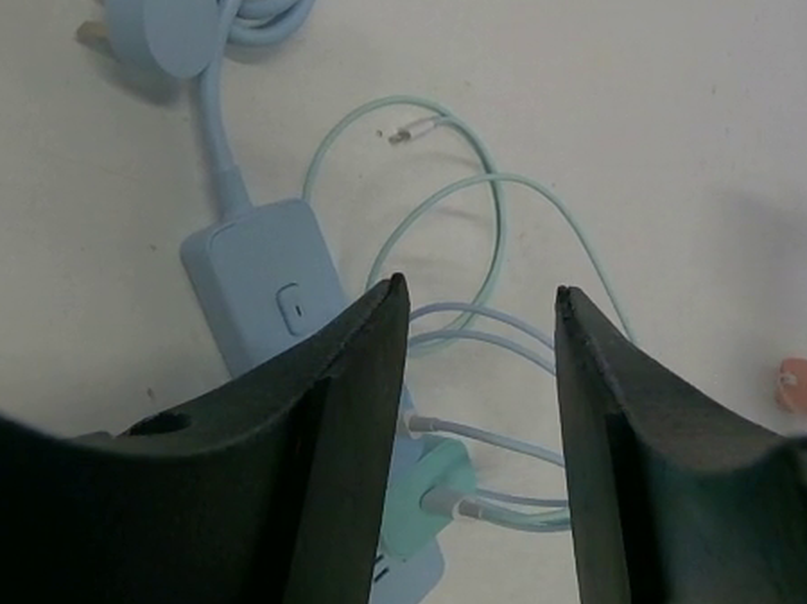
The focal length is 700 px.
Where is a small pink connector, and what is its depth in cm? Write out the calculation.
Position in the image: (804, 386)
Edge pixels: (800, 416), (804, 358)
Apparent size = sqrt((804 - 800)^2 + (416 - 358)^2) = 58 px
True size ≈ 4.9 cm
Distance = focal length * true size / apparent size = 700 * 4.9 / 58 = 59.1 cm
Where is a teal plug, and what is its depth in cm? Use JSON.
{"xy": [418, 475], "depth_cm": 23.6}
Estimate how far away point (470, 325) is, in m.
0.353
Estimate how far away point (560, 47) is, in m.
0.418
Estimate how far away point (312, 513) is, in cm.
7.8
